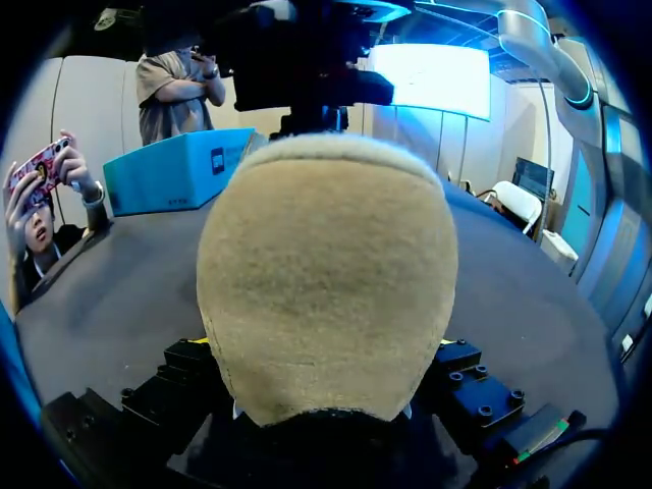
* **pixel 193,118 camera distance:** 66 centimetres
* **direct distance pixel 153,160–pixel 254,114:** 237 centimetres
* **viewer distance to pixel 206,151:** 34 centimetres
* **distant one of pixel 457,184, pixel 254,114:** Pixel 254,114
